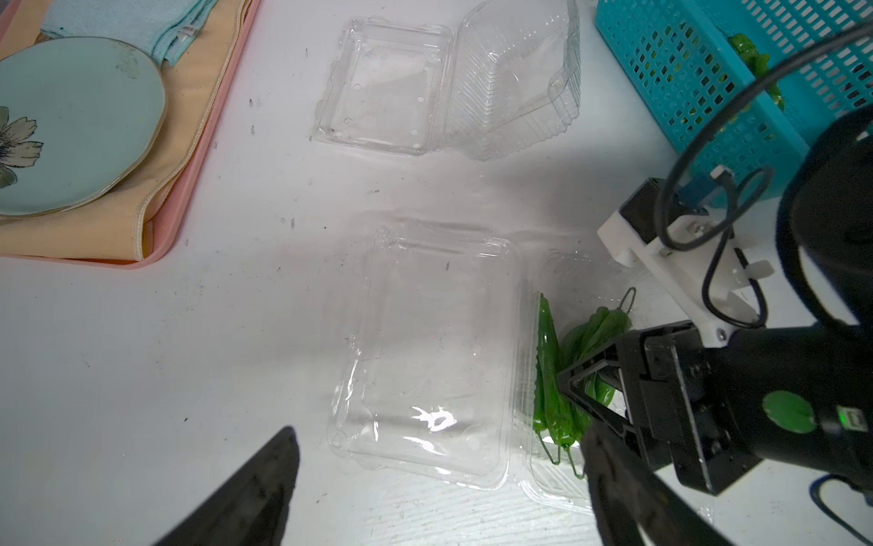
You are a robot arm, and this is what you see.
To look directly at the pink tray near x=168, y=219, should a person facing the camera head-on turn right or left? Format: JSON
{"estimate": "right"}
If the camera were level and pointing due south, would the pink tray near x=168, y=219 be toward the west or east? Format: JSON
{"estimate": "east"}
